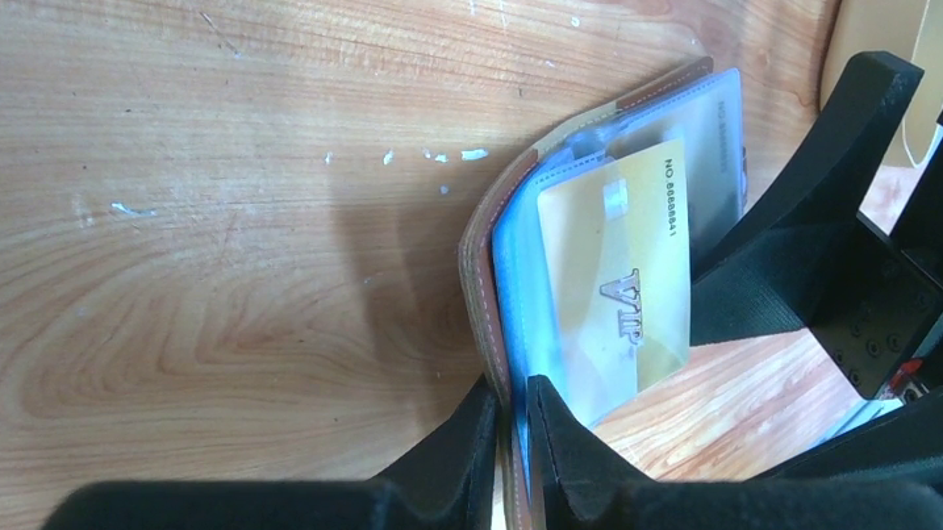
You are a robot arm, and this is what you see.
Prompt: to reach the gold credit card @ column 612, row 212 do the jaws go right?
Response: yes

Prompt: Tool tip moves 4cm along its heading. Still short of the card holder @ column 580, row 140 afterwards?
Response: yes

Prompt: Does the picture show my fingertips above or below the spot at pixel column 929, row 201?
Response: below

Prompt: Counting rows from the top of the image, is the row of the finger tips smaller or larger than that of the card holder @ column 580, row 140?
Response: larger

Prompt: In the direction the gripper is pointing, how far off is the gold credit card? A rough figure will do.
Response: 4cm

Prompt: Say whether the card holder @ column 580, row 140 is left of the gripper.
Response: no

